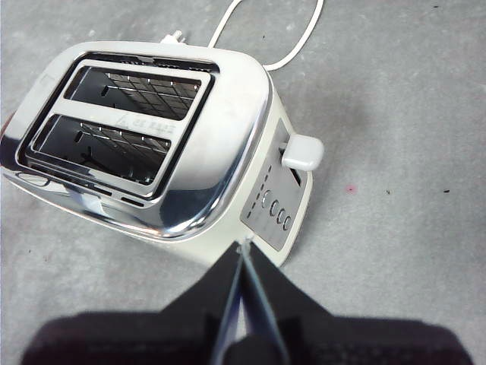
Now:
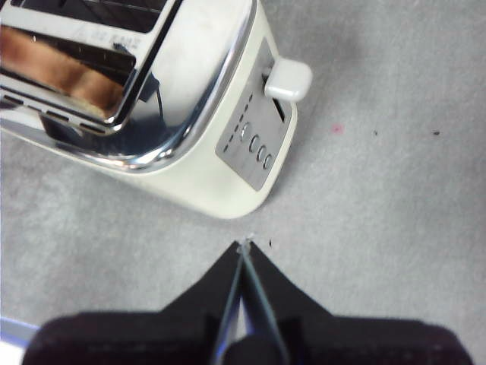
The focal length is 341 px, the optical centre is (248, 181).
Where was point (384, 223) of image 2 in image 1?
[404, 281]
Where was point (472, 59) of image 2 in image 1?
[473, 122]
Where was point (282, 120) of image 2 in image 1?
[299, 185]
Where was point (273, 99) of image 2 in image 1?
[290, 169]
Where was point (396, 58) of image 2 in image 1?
[401, 123]
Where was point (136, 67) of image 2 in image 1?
[171, 149]
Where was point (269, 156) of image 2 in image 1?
[288, 218]
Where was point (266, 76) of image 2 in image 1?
[282, 149]
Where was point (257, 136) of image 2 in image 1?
[276, 201]
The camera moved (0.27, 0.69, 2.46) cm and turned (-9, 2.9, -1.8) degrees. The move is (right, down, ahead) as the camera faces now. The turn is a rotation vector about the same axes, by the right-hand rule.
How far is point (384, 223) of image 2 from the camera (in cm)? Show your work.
Match in image 1: (404, 281)
Lens distortion: small
With the camera's turn undone = (404, 281) rotated by (9, -2.9, 1.8) degrees = (377, 228)
Disparity in x = 377 − 384 = -7 px, too small to triangulate
Depth by eye ≈ 31.8 cm
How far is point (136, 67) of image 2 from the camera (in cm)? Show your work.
Match in image 1: (171, 149)
Lens distortion: small
With the camera's turn undone = (171, 149) rotated by (9, -2.9, 1.8) degrees = (152, 90)
Disparity in y = 90 − 67 = 23 px
Pixels from centre = 90 − 181 = -91 px
Depth = (focal length × move down − pixels from centre × move ahead) / disparity = (341 × 0.69 − (-91) × 2.46) / 23 = (235.29 − (-223.86)) / 23 = 459.15 / 23 = 20.0 cm
